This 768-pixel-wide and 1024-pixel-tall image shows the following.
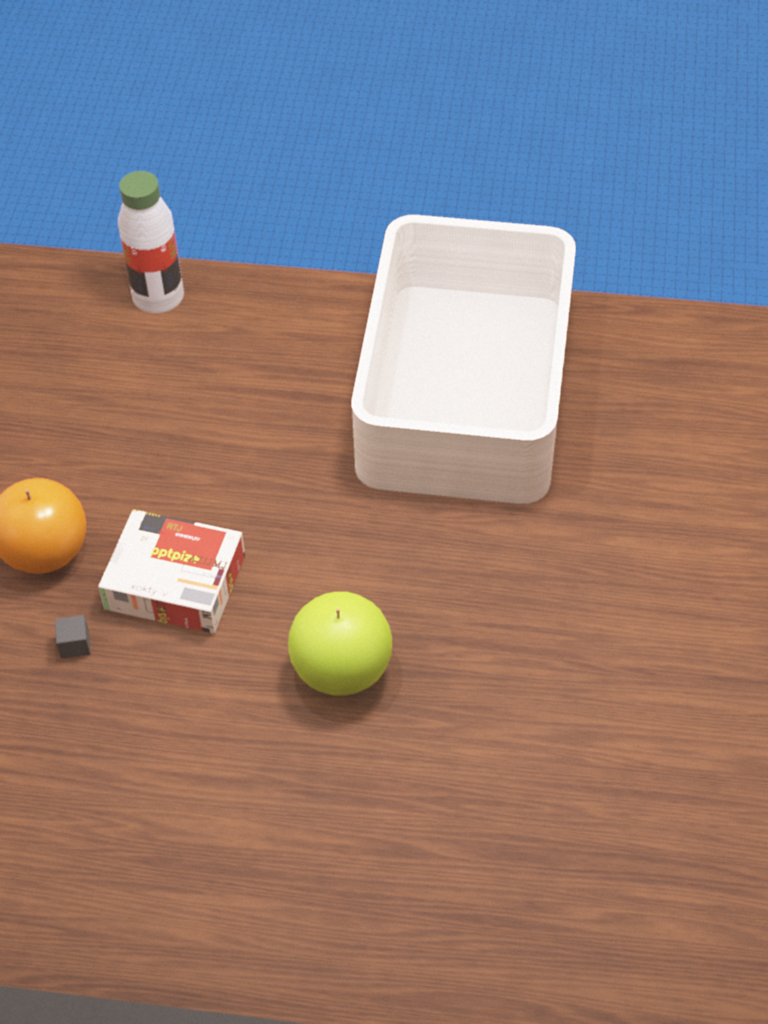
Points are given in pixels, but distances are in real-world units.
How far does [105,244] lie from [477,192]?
61.1 centimetres

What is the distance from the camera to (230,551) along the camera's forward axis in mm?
1232

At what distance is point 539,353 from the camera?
1377 mm

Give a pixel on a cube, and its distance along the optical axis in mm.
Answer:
[72, 636], 1202 mm

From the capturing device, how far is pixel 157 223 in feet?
4.413

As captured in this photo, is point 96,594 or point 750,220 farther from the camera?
point 750,220

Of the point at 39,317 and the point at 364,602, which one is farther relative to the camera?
the point at 39,317

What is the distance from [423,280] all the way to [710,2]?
75.72 inches

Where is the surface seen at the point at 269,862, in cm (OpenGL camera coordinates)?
(-7.5, -22.8, -111.9)

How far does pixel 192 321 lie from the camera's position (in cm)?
140.9

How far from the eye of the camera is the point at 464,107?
2946 mm

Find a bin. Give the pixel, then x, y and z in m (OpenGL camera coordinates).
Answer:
(464,359), at (0.064, 0.122, -1.374)

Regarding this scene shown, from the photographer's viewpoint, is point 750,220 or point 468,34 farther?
point 468,34

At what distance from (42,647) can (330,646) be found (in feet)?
0.723

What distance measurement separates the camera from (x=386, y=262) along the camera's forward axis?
4.392ft

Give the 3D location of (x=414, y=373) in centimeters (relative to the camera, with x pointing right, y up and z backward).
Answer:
(2.4, 11.0, -136.6)

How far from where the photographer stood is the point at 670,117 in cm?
292.1

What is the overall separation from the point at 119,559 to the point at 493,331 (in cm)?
36.9

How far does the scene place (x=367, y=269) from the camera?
2.717 meters
